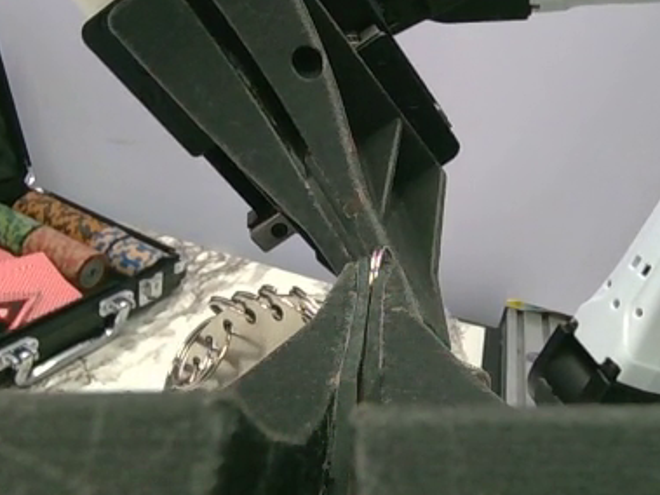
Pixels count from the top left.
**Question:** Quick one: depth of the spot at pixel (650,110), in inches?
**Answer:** approximately 25.3 inches

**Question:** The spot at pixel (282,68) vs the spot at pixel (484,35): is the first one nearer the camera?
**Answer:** yes

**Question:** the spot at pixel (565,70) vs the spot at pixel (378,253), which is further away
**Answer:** the spot at pixel (565,70)

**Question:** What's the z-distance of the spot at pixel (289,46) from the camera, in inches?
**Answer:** approximately 7.0 inches

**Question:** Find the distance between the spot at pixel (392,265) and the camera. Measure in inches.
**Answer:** approximately 5.9 inches

